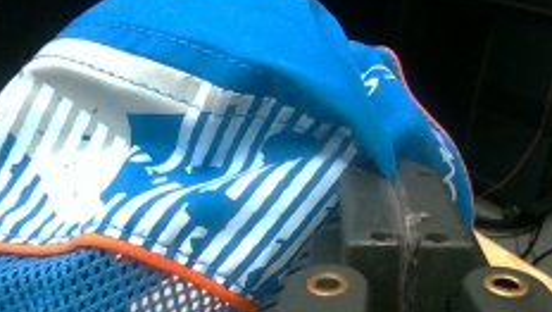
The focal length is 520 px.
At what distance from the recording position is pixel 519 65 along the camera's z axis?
1443 millimetres

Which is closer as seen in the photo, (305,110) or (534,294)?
(534,294)

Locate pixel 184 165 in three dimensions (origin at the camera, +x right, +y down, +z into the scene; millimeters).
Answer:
(-18, 2, 109)

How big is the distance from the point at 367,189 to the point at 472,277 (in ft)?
0.105

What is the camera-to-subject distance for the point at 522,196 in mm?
1658

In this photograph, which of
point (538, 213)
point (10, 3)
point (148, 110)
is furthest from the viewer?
point (538, 213)

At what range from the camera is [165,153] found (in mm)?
110

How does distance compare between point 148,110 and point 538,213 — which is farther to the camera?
point 538,213

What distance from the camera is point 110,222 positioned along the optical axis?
0.324 ft

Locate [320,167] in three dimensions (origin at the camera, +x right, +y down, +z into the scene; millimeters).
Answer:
(10, 3, 113)

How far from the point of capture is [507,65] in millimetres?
1470

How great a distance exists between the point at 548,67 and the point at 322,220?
1505 mm

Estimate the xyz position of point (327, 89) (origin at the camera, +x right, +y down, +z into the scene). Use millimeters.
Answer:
(11, -14, 106)

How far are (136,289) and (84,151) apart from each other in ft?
0.112

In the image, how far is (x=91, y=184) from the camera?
0.109 metres

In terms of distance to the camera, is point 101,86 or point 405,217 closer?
point 405,217

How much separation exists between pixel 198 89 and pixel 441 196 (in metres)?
0.052

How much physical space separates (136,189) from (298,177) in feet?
0.111

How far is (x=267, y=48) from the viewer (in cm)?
10.8

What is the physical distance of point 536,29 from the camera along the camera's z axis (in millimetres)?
1371

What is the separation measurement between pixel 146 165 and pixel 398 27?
155.3 centimetres

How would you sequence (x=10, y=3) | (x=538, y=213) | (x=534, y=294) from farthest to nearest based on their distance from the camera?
(x=538, y=213) → (x=10, y=3) → (x=534, y=294)

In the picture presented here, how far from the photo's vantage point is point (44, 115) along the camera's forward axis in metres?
0.116
